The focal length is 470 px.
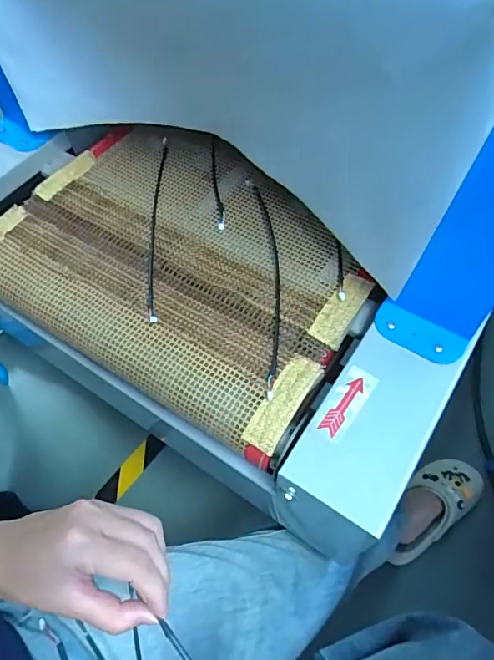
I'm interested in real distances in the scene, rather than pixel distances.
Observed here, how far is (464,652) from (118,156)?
614 mm

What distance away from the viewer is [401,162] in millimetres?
350

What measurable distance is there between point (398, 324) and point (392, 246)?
0.07 metres

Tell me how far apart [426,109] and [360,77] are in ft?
0.20

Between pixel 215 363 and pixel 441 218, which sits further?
pixel 215 363

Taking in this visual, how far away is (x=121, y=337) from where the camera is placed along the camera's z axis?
1.476 ft

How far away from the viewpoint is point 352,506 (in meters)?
0.35

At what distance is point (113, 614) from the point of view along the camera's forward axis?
26.8 centimetres

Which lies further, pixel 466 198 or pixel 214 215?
pixel 214 215

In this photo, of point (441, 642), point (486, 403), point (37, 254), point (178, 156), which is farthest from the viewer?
point (486, 403)

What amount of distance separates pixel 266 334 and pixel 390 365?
113 mm

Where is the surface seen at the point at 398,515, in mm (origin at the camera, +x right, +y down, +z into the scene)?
(242, 296, 750)

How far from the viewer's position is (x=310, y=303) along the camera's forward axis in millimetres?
455

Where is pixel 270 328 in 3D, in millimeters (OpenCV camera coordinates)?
(22, -1, 438)

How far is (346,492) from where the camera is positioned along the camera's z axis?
1.160ft

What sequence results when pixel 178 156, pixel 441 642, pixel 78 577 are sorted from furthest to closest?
pixel 178 156 → pixel 441 642 → pixel 78 577

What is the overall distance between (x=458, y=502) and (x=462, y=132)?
758 millimetres

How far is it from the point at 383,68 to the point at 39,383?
1.03 m

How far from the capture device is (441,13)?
0.820 feet

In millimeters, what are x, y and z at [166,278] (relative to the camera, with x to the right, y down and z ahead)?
(-81, -52, 475)

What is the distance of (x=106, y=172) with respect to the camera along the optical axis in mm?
565

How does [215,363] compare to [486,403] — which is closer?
[215,363]

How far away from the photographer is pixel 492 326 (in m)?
0.96
